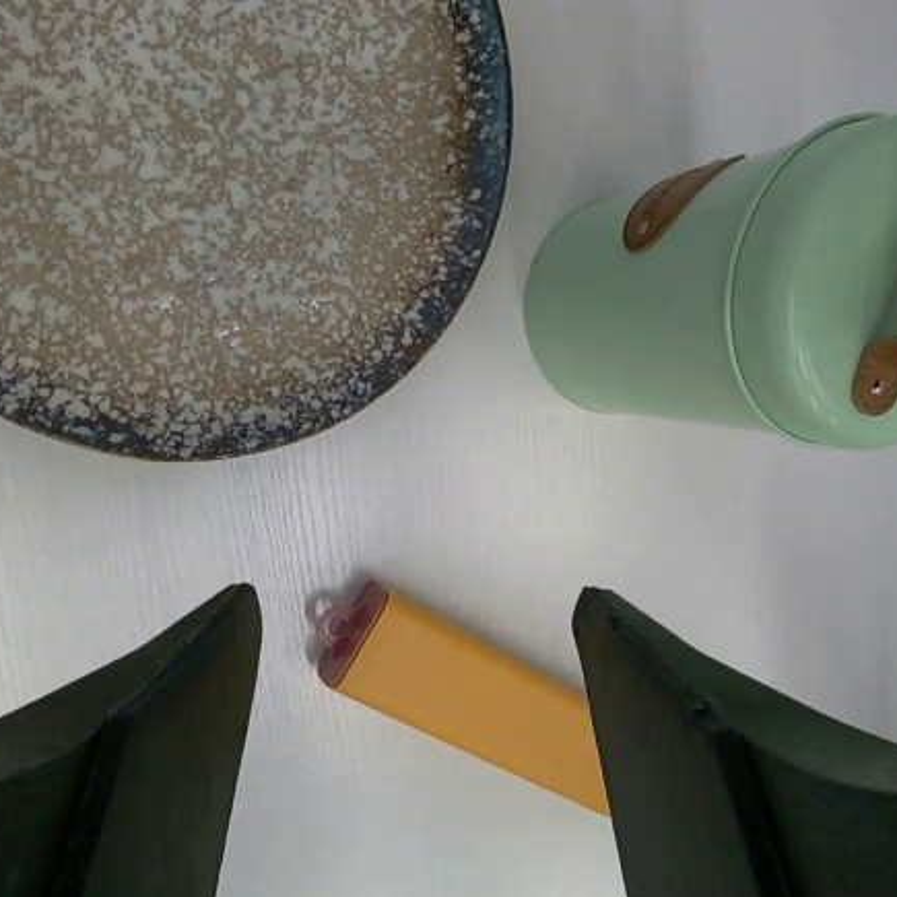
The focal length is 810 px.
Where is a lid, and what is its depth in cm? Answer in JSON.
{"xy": [836, 269], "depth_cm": 24.3}
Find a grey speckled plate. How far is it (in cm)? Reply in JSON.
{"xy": [172, 227], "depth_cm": 31.4}
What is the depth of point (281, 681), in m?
0.371
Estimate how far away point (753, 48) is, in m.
0.404
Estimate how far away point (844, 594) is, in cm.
49.6
